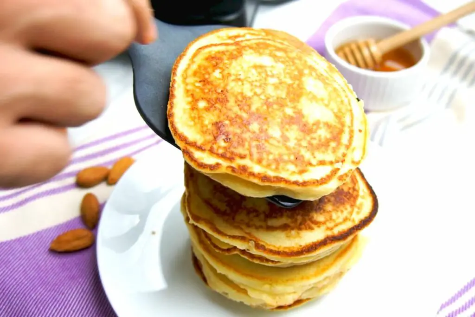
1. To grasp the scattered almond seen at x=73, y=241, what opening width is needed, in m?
0.011 m.
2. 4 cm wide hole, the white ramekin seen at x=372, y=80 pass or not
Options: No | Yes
No
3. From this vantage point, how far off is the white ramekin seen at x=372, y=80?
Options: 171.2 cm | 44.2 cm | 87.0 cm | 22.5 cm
44.2 cm
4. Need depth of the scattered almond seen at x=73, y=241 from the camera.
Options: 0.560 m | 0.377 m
0.377 m
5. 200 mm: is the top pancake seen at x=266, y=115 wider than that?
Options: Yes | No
No
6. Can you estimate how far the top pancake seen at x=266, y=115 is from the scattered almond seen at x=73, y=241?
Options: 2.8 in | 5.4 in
5.4 in
